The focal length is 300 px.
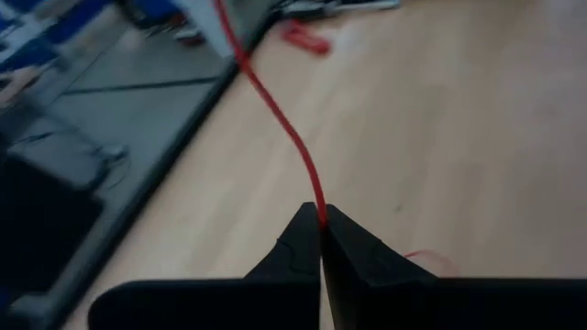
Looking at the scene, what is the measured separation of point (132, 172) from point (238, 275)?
6.760 ft

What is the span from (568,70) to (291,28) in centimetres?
38.9

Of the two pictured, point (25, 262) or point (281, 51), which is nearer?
point (281, 51)

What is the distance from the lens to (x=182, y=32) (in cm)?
300.2

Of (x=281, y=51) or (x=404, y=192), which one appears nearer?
(x=404, y=192)

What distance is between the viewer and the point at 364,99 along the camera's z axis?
35.4cm

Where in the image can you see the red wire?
(274, 109)

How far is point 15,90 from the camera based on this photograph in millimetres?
1744

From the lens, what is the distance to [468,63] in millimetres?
318

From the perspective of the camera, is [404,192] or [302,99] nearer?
[404,192]

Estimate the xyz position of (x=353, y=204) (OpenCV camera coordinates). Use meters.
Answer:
(0.054, 0.035, 0.278)

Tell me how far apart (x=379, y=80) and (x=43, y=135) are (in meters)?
2.662

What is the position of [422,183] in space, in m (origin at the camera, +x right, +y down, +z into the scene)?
(0.112, 0.014, 0.261)

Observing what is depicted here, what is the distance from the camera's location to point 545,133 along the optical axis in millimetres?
241

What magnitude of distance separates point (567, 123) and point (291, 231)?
278 mm

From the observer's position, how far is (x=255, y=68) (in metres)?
0.510

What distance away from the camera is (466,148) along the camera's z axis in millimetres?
262

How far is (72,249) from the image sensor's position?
5.799ft
